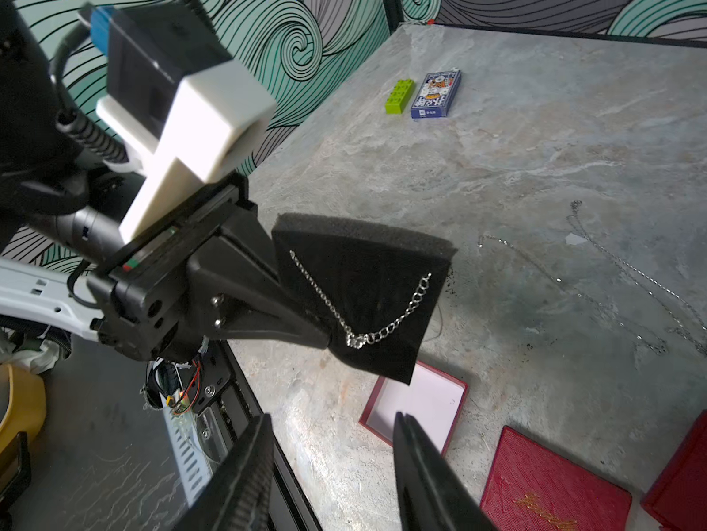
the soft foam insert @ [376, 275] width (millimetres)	76
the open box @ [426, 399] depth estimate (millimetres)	316
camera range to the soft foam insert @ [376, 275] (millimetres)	134
